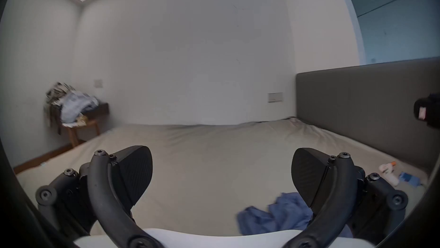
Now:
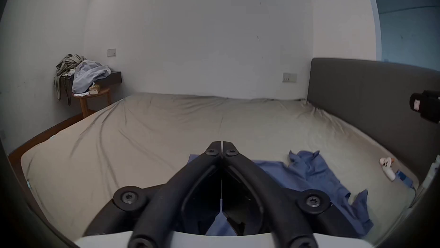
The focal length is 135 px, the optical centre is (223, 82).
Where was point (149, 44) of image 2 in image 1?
[133, 75]
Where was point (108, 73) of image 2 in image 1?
[95, 104]
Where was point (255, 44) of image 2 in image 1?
[236, 68]
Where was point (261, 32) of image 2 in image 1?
[242, 56]
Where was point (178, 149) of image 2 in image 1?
[159, 182]
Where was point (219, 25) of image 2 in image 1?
[199, 53]
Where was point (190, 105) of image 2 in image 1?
[175, 135]
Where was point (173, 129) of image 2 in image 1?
[156, 161]
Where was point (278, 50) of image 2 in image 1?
[260, 72]
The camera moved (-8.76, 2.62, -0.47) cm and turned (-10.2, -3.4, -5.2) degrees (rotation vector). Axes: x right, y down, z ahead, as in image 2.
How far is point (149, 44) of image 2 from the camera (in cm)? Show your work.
In image 1: (133, 75)
Lens distortion: too large to triangulate
Depth by eye ~ 130.5 cm
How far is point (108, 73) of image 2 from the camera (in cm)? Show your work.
In image 1: (95, 104)
Lens distortion: too large to triangulate
Depth by eye ~ 108.6 cm
